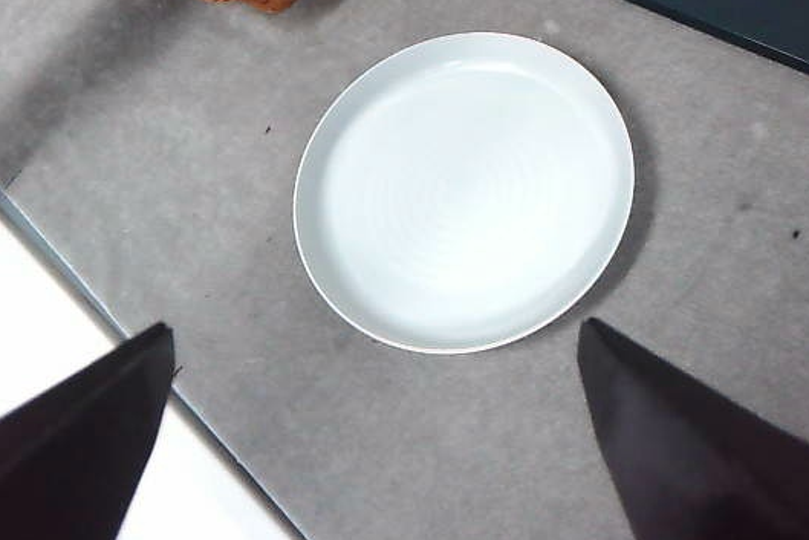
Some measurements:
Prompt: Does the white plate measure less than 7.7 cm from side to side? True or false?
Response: false

